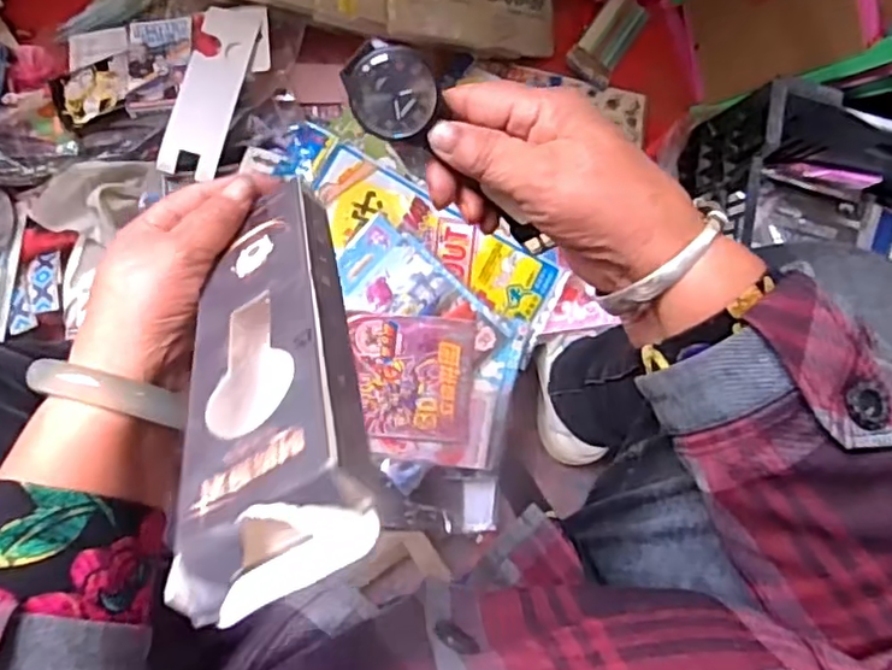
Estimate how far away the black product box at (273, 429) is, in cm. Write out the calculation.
Endpoints: (295, 178), (250, 616)
Physical size ~ 16.6 cm
Apparent size = sqrt((295 - 250)**2 + (616 - 178)**2) = 440 px
Focal length ~ 740 px
Distance from the camera = focal length * physical size / apparent size = 740 * 16.6 / 440 = 27.9 cm
